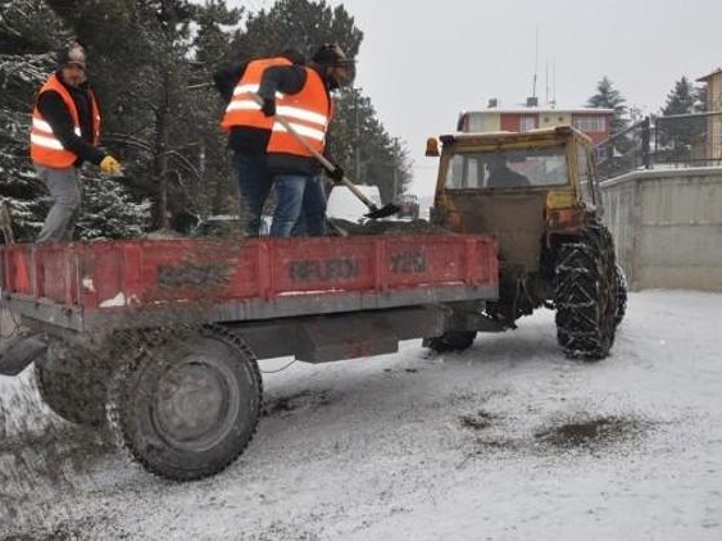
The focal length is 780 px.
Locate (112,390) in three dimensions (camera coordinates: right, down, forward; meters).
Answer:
(-1.31, 0.63, 4.03)

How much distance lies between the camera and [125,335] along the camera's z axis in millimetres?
4091

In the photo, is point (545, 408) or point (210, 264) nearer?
point (210, 264)

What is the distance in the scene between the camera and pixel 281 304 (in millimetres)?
4563

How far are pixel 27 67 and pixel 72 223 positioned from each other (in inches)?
210

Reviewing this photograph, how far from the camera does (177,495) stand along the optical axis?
406cm

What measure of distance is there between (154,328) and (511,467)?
211 centimetres

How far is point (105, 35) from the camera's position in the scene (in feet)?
47.1

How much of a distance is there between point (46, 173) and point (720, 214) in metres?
10.1

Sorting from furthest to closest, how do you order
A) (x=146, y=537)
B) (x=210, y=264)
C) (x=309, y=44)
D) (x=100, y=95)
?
(x=309, y=44), (x=100, y=95), (x=210, y=264), (x=146, y=537)

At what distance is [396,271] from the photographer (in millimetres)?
5243

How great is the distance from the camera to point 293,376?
713 centimetres

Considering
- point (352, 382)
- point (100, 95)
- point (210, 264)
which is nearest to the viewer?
point (210, 264)

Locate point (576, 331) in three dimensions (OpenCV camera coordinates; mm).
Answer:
(1892, 536, 6960)

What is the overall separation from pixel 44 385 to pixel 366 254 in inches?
96.1

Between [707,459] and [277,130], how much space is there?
344 centimetres

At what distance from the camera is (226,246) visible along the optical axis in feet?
14.2

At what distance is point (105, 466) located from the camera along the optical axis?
4.57m

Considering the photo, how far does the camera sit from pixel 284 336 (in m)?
4.93

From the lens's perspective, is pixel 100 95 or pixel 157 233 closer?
pixel 157 233

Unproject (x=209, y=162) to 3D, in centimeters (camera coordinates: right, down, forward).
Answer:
(-403, -288, 2052)

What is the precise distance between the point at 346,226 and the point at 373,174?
179 ft

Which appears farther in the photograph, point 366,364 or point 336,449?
point 366,364
